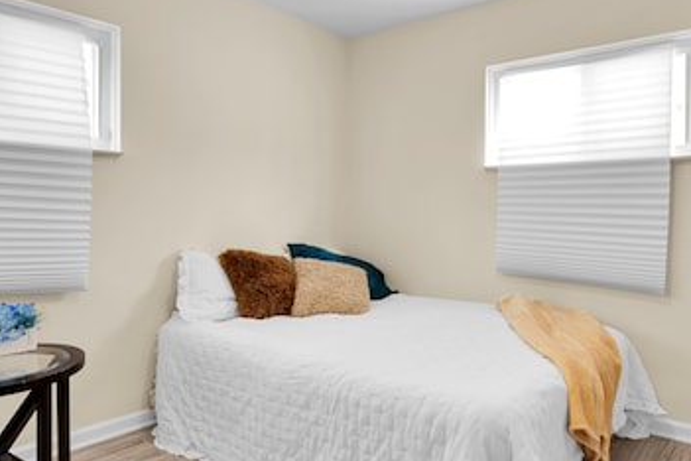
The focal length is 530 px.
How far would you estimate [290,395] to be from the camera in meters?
2.18

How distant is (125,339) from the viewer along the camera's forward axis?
2.89m

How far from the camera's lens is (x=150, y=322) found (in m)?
2.99

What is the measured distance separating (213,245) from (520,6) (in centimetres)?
240

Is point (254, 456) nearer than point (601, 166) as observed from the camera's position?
Yes

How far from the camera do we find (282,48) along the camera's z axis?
362 centimetres

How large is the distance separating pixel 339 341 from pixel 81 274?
133 cm

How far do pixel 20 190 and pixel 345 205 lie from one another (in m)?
2.21

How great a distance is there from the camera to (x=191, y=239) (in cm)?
315

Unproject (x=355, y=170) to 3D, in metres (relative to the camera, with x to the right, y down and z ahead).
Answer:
(0.09, -0.47, 4.10)

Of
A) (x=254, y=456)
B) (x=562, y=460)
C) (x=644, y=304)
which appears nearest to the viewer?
(x=562, y=460)

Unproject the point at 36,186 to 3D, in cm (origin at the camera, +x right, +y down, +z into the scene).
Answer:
(-140, -21, 251)

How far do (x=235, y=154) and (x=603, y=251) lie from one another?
7.42 ft

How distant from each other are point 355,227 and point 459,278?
95 cm

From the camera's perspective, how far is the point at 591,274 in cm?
291

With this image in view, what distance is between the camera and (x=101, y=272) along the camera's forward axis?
2.78m

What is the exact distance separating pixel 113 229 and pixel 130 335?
0.58m

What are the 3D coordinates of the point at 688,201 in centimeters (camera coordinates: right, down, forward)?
(178, -15, 264)

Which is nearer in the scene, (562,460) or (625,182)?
(562,460)

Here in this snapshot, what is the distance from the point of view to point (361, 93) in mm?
4055

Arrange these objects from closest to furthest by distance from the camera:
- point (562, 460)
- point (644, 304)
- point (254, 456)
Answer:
point (562, 460) < point (254, 456) < point (644, 304)

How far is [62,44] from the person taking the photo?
2.63 metres
